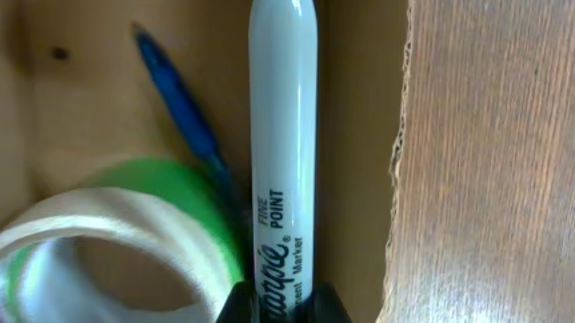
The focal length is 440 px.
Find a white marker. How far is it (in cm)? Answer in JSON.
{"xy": [283, 22], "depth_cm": 7.4}
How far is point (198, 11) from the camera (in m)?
0.185
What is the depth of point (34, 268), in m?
0.173
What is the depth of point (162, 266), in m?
0.214
